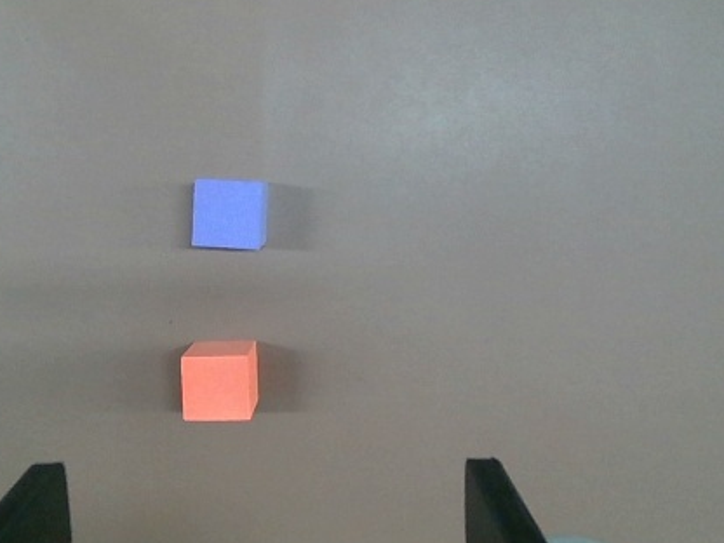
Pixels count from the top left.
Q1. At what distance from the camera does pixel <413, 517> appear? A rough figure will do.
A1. 28 inches

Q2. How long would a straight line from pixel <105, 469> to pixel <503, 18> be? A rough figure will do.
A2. 24 inches

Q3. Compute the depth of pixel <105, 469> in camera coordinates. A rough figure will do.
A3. 27 inches

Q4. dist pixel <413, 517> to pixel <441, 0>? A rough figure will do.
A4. 20 inches

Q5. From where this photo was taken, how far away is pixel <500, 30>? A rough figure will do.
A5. 25 inches

